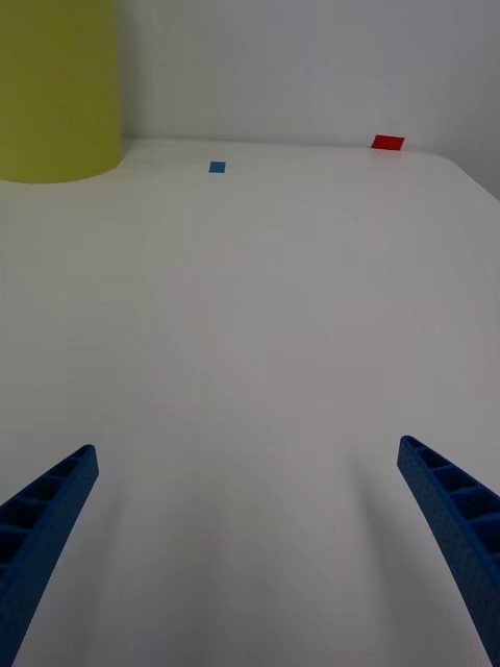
The distance between the lens and the light green bin seen at <53, 95> is 385mm.
Straight-line distance, point <271, 348> to the light green bin seen at <53, 95>: 334mm.
Looking through the camera, point <240, 310> is about 287mm away.
From the viewpoint of this photo, point <375, 489> is 190mm away.
Looking through the camera, point <323, 355> is about 257mm away.
The depth of point <481, 329> is 287mm.
The distance from the camera to point <264, 455> is 200mm.
The camera is separated from point <271, 348> by 259mm.
